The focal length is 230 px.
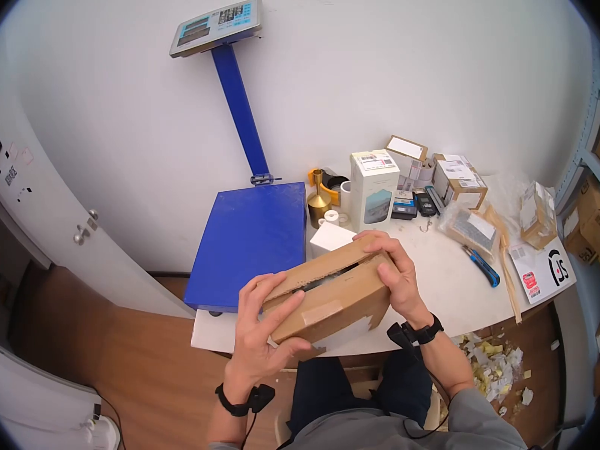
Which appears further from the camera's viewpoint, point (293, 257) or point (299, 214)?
point (299, 214)

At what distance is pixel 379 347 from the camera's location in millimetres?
456

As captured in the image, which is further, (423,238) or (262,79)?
(423,238)

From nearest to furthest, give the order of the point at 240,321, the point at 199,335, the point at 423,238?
the point at 240,321
the point at 199,335
the point at 423,238

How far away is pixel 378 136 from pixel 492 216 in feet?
1.614

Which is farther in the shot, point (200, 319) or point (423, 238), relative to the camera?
point (423, 238)

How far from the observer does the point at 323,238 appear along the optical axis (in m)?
0.581

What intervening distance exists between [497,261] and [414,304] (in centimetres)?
44.8

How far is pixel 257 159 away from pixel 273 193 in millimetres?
137

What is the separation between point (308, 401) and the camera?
569mm

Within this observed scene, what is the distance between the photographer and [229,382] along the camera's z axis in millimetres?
292

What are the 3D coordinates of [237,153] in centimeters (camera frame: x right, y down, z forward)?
(-26.6, -30.7, 92.6)

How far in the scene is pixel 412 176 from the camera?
64.9 cm

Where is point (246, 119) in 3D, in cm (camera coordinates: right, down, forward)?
(-15.5, -30.7, 61.2)

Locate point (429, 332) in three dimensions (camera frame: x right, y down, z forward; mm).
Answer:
(221, 182, 316)

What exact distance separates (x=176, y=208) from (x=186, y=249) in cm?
26.9

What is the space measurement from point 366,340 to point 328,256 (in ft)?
0.927

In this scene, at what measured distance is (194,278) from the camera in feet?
1.753

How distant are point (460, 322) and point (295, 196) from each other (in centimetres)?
58.5

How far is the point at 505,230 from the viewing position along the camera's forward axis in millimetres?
529

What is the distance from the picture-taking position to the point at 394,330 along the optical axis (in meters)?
0.368

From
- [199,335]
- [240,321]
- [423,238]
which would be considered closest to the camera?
[240,321]

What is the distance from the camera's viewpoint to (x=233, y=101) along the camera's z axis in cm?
55.8
